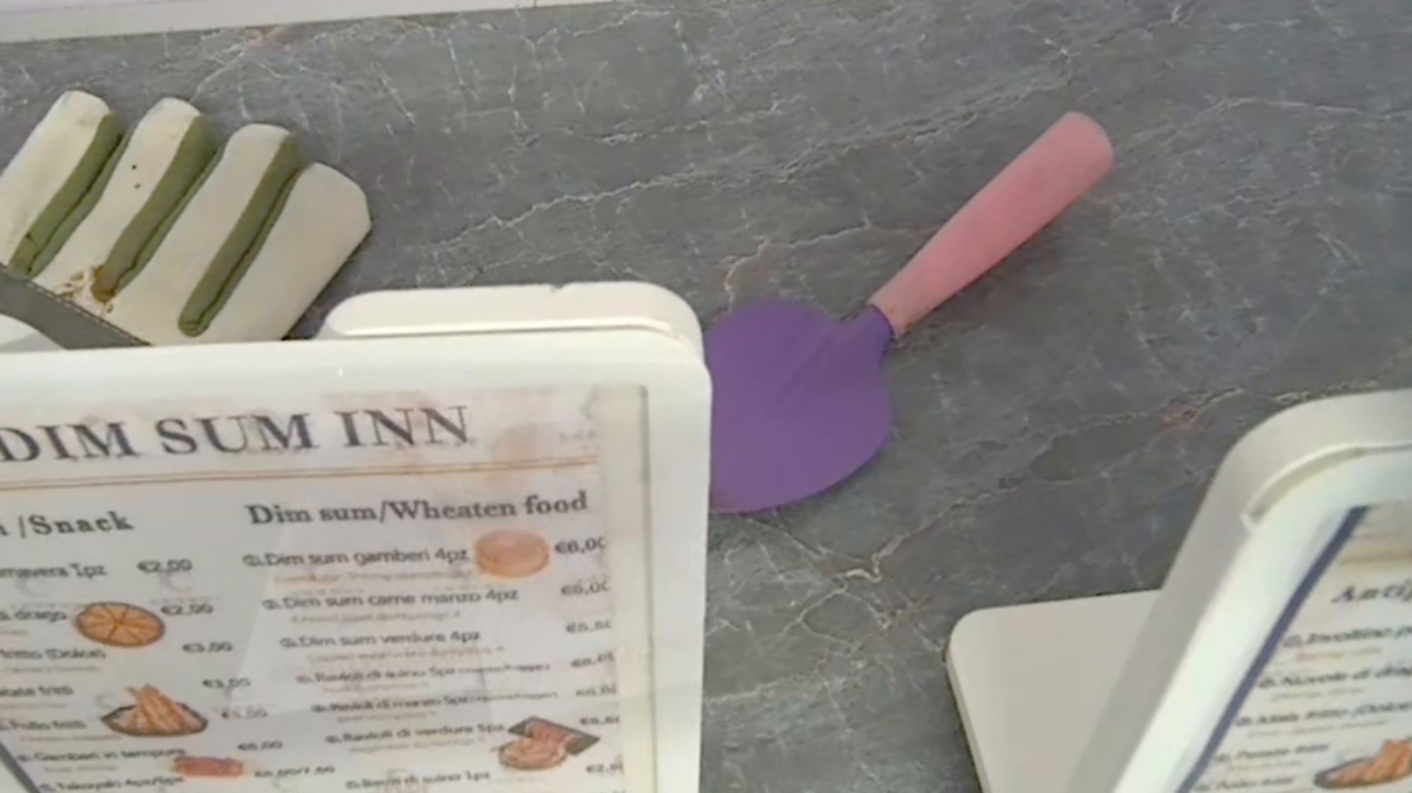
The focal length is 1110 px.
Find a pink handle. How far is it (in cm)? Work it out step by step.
Location: (1059, 163)
Endpoints: (884, 319), (1101, 130)
Apparent span = √((1101 - 884)² + (319 - 130)²) = 288 px
Actual span ≈ 10.3 cm
Depth = focal length × actual span / apparent span = 1110 × 10.3 / 288 = 39.7 cm
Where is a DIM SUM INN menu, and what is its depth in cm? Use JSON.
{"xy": [292, 630], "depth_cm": 21.8}
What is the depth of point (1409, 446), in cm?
15.9
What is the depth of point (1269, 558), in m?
0.173
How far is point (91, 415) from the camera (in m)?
0.176
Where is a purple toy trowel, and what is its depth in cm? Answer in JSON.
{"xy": [795, 384], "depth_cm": 40.3}
